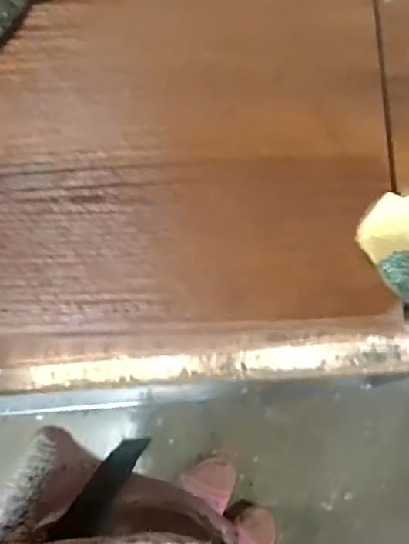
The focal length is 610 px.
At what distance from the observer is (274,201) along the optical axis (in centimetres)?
28.5

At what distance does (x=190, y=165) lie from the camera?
0.294 metres

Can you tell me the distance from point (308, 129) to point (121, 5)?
0.120 metres

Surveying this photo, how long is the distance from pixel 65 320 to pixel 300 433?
98.3 centimetres

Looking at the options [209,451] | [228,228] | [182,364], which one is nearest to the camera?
[228,228]

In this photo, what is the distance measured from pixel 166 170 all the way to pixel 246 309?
0.077m

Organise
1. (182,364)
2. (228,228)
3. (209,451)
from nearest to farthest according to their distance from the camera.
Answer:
1. (228,228)
2. (182,364)
3. (209,451)

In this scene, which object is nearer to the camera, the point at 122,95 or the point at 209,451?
the point at 122,95

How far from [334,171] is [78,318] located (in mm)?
134

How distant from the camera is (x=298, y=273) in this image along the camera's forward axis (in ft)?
0.911

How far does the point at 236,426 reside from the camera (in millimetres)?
1186

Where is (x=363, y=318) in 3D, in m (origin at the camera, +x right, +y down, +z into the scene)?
(0.072, 0.021, 0.271)

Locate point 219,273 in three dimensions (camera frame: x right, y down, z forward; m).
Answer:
(0.008, 0.000, 0.282)

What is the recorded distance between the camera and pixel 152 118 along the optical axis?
30.1 centimetres

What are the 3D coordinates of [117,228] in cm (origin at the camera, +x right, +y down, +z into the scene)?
(-3.9, -2.1, 28.8)

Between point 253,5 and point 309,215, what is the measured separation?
121 mm

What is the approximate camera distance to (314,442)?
1.183 metres

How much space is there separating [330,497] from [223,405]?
0.263 m

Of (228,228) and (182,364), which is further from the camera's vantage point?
(182,364)

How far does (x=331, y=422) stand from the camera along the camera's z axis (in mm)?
1177

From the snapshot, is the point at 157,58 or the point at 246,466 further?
the point at 246,466

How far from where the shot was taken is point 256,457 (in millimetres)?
1192

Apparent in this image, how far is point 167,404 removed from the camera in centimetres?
120.3
